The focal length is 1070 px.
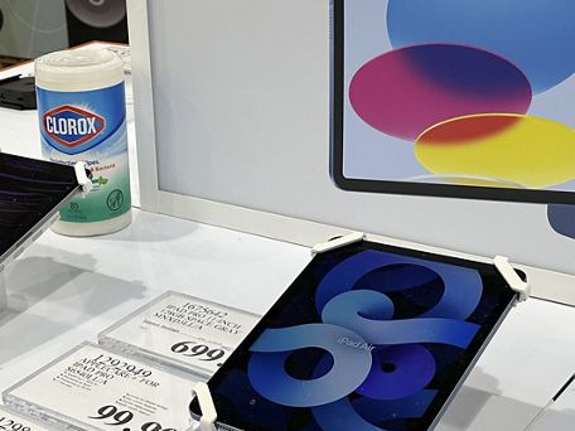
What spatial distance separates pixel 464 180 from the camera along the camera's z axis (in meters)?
1.08

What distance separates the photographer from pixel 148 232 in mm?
1286

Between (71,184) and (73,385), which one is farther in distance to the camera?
(71,184)

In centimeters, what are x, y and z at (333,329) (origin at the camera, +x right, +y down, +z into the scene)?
(4, 9, 90)

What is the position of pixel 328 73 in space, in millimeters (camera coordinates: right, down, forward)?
(42, -152, 1152)

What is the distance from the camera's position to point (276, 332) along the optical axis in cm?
90

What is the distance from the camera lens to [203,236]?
4.18ft

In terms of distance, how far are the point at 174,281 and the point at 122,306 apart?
8 cm

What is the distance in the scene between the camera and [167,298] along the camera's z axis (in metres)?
1.10

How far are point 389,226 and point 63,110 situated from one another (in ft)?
1.26

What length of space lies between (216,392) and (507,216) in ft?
1.35

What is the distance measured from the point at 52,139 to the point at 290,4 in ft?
1.03

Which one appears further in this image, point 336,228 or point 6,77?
point 6,77

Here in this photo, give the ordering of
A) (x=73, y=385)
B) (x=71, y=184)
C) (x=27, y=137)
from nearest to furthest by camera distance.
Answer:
(x=73, y=385), (x=71, y=184), (x=27, y=137)

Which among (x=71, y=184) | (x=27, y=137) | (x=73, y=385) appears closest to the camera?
(x=73, y=385)

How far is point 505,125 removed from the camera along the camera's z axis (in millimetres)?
1045

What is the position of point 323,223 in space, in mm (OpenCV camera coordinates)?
(38, 9, 1216)

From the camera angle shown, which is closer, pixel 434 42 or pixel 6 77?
pixel 434 42

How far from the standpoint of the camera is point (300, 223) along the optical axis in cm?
123

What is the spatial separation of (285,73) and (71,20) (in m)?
3.47

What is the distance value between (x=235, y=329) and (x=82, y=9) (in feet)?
11.8

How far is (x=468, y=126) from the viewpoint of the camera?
3.47 feet

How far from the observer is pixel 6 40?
4.76 meters
